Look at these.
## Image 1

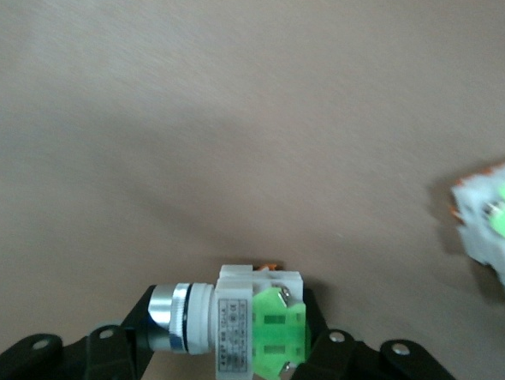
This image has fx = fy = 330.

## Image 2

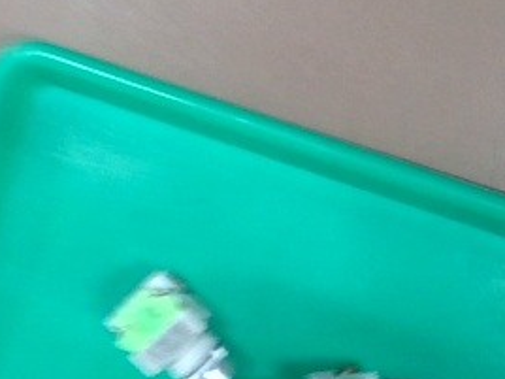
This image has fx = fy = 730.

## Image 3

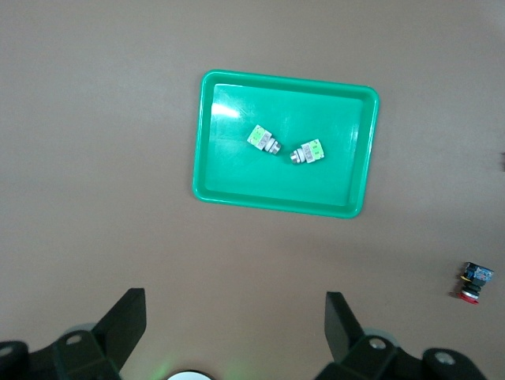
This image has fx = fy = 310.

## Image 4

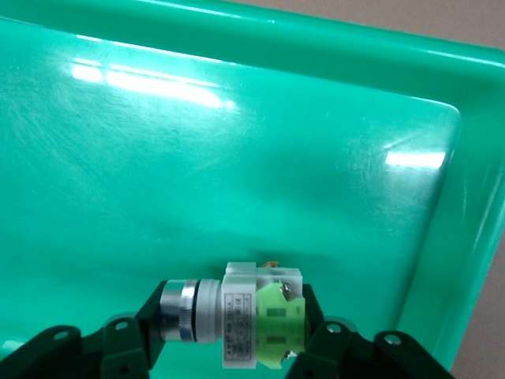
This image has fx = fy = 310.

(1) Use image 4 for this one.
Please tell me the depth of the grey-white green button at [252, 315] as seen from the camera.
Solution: 125 millimeters
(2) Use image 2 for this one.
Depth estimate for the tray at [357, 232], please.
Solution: 381 millimeters
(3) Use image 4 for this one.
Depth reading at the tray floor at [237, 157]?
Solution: 170 millimeters
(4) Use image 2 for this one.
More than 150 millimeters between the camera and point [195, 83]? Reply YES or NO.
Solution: YES
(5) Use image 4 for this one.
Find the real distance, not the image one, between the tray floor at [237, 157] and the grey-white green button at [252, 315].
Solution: 83 millimeters
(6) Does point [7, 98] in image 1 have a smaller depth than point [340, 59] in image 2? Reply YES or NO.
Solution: YES
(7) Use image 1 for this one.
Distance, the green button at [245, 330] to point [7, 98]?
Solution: 150 millimeters
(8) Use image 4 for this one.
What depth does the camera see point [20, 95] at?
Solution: 171 millimeters
